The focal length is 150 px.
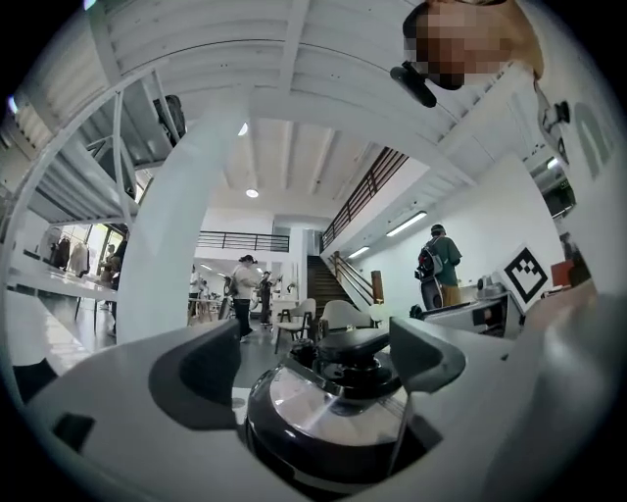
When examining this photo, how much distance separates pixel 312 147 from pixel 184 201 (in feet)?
18.715

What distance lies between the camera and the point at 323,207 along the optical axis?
24.231 feet

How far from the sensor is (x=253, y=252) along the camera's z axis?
234.46 inches

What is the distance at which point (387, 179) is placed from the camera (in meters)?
2.560

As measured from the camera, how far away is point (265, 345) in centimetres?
221.3

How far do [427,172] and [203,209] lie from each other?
255.9 centimetres

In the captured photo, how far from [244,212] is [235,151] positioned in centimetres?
262.3

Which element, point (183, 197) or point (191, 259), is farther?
point (191, 259)

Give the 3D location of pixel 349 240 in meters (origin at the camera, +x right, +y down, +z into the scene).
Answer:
(0.926, -0.271, 4.188)

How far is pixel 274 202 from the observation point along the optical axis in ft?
22.143

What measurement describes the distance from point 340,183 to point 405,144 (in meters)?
5.629

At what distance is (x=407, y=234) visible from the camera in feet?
11.474

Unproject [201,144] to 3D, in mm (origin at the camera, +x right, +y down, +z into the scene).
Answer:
(-613, -560, 564)

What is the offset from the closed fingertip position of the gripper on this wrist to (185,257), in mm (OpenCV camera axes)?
(-610, -20, 437)

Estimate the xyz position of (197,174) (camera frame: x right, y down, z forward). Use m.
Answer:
(-0.588, -0.375, 0.563)

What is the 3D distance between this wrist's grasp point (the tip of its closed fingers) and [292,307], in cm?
240.4

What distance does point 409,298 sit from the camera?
3248 mm

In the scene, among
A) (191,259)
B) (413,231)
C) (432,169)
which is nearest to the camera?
(191,259)

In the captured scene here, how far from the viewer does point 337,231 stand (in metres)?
5.322

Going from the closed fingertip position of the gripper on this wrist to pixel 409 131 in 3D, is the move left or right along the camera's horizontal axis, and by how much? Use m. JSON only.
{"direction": "right", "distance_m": 1.090}

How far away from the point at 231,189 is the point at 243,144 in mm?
2544

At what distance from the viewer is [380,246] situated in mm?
4493

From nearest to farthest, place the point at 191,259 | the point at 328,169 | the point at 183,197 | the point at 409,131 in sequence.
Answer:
the point at 183,197, the point at 191,259, the point at 409,131, the point at 328,169

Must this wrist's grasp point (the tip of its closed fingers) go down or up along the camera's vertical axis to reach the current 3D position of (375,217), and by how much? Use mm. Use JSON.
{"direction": "up", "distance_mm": 728}

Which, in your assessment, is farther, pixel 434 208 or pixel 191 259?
pixel 434 208

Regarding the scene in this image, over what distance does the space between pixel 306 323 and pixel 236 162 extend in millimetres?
6340

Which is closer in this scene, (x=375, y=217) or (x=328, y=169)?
(x=375, y=217)
